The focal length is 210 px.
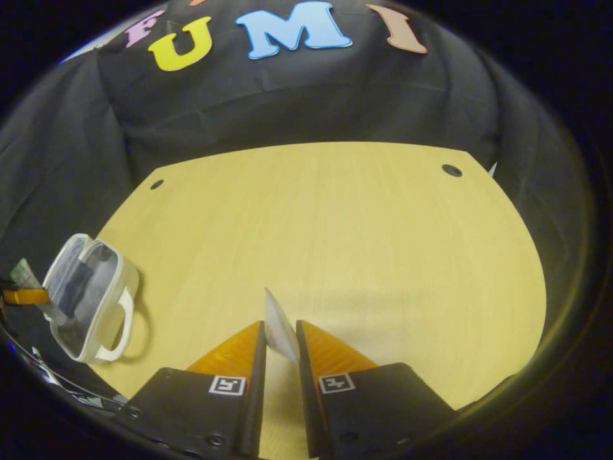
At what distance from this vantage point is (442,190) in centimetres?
35.1

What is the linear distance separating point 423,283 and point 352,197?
0.684ft

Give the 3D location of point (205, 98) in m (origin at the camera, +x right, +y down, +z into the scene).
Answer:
(-0.341, -0.556, 0.529)

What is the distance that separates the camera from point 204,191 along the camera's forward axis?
0.436 metres

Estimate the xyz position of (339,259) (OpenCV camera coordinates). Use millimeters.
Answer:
(45, 45, 273)

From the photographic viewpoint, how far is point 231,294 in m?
0.247

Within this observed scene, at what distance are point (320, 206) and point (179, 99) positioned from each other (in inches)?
29.55

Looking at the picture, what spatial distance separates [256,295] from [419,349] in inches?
8.75

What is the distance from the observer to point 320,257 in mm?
278

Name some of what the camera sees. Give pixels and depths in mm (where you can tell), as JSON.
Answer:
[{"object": "yellow wooden table", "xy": [355, 243], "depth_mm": 290}, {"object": "thin white sachet", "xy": [278, 329]}]

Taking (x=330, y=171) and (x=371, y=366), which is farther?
(x=330, y=171)

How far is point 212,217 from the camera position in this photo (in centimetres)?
36.4

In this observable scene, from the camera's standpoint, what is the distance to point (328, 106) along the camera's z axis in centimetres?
55.6

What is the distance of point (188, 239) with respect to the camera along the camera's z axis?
1.084 feet

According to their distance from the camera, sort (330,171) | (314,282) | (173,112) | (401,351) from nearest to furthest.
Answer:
(401,351)
(314,282)
(330,171)
(173,112)

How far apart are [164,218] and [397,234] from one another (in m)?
0.480

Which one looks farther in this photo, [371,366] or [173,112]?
[173,112]

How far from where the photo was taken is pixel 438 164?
0.420 metres
